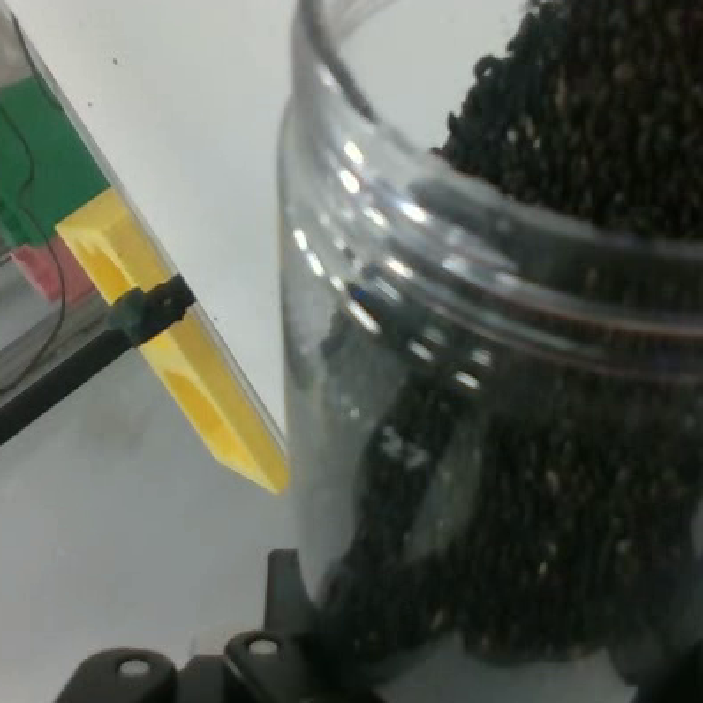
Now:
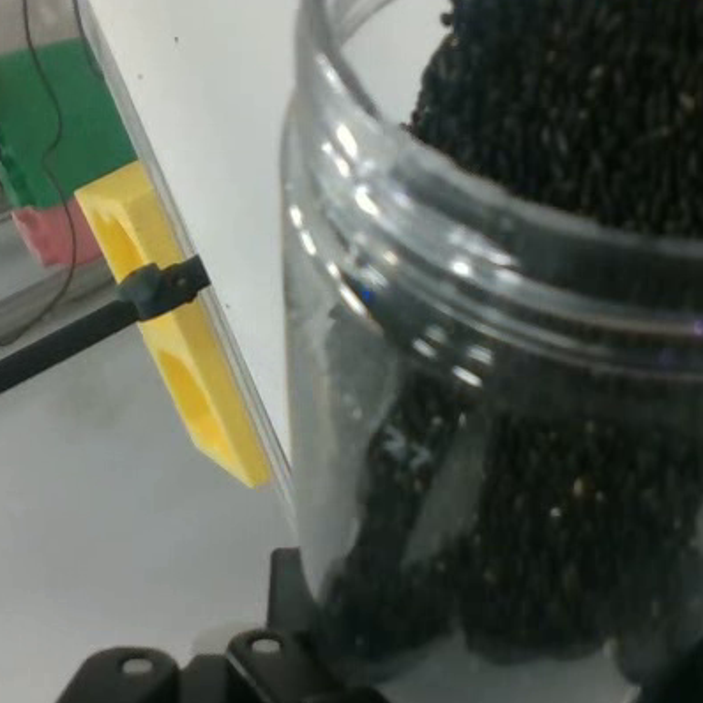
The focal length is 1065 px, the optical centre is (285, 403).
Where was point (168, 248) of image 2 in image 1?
[153, 269]
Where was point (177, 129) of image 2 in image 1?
[134, 151]
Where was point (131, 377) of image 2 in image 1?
[148, 398]
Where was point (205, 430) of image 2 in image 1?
[222, 442]
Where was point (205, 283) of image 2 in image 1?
[192, 300]
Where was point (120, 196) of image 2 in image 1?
[99, 225]
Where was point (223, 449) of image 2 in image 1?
[241, 460]
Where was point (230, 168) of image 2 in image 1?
[191, 182]
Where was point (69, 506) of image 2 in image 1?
[104, 536]
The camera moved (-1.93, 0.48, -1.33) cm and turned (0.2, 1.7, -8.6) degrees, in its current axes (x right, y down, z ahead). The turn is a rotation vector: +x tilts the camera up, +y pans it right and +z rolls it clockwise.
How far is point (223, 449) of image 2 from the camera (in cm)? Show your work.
Same point in image 1: (241, 460)
Lens distortion: small
Corrected for the turn = (241, 460) rotated by (-0.2, -1.7, 8.6) degrees = (201, 454)
Parallax in x = 201 - 223 = -22 px
Pixels from centre = 201 - 285 = -84 px
Depth = (focal length * move right - pixels from centre * move ahead) / parallax = (1065 * (-1.93) - (-84) * (-1.33)) / (-22) = (-2055.45 - 111.72) / (-22) = -2167.17 / (-22) = 98.5 cm
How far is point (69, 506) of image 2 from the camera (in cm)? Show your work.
Same point in image 1: (104, 536)
Lens distortion: small
Corrected for the turn = (104, 536) rotated by (-0.2, -1.7, 8.6) degrees = (53, 509)
Parallax in x = 53 - 69 = -16 px
Pixels from centre = 53 - 285 = -232 px
Depth = (focal length * move right - pixels from centre * move ahead) / parallax = (1065 * (-1.93) - (-232) * (-1.33)) / (-16) = (-2055.45 - 308.56) / (-16) = -2364.01 / (-16) = 147.8 cm
